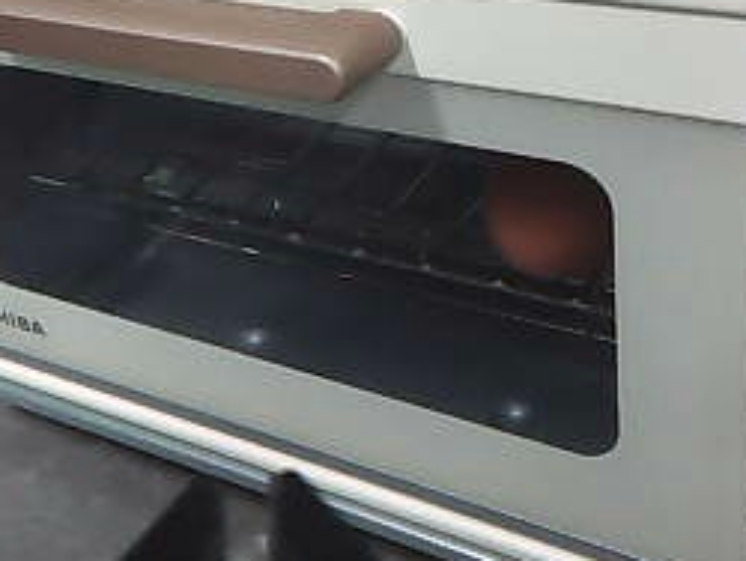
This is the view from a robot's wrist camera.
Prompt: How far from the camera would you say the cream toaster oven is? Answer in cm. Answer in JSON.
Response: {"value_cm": 29.0}

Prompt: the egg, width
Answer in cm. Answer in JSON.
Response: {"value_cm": 3.0}

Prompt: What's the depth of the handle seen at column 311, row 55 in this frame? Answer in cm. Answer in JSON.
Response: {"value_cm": 28.7}

